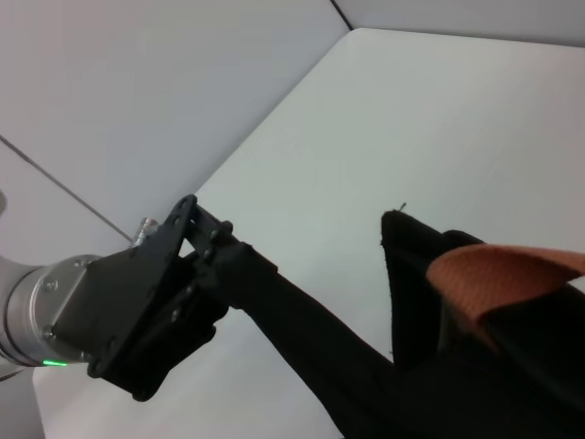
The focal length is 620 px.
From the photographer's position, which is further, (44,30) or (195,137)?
(195,137)

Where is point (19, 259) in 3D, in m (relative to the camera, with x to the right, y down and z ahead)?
(-0.322, 0.047, 0.753)

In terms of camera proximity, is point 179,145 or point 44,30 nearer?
point 44,30

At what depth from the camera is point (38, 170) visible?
73.3cm

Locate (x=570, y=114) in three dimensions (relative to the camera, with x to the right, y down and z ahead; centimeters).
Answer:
(22.2, -8.4, 49.6)

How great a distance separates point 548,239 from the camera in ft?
1.410

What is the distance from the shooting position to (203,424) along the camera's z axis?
529mm

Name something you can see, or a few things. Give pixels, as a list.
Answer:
- bag (491, 384)

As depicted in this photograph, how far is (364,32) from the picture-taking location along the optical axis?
2.694 ft

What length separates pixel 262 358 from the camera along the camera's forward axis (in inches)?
21.09

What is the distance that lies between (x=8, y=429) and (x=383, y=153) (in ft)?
1.930

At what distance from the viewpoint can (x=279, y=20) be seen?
32.30 inches

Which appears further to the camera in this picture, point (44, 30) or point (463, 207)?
point (44, 30)

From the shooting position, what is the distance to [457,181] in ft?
1.714

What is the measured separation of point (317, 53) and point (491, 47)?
0.978 feet

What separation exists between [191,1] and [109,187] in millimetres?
247

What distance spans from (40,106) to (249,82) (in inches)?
10.21

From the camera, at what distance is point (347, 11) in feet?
2.758
